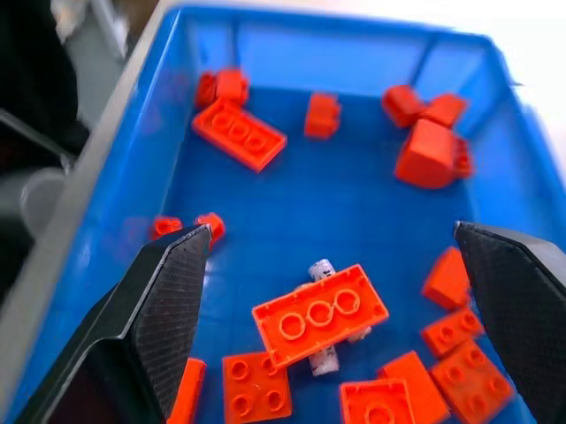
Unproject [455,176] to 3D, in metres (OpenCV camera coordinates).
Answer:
(0.120, -0.024, 0.237)

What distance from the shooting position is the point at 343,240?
217 millimetres

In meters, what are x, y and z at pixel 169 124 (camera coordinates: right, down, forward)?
(-0.070, -0.056, 0.222)

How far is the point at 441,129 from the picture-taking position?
24.0 centimetres

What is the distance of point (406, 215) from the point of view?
227 millimetres

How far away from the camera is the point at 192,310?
0.272ft

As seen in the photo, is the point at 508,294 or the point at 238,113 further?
the point at 238,113

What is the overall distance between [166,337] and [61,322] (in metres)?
0.08

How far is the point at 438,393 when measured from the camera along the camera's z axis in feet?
0.54

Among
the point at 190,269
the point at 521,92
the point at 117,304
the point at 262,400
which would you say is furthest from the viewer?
the point at 521,92

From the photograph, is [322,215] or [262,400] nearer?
[262,400]

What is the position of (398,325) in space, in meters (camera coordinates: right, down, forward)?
(0.066, 0.063, 0.191)

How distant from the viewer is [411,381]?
0.17 meters

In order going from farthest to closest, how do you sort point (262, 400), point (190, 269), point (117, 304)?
point (262, 400), point (190, 269), point (117, 304)

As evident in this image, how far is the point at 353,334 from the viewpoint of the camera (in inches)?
6.49

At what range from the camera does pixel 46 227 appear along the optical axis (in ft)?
0.70

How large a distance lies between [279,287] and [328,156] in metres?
0.10

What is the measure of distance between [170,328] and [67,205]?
189 mm

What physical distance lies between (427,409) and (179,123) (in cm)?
21.9

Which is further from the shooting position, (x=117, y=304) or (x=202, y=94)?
(x=202, y=94)

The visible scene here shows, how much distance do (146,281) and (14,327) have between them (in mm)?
166

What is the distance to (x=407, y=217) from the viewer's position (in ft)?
0.74

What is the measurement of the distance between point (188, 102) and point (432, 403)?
23.7cm
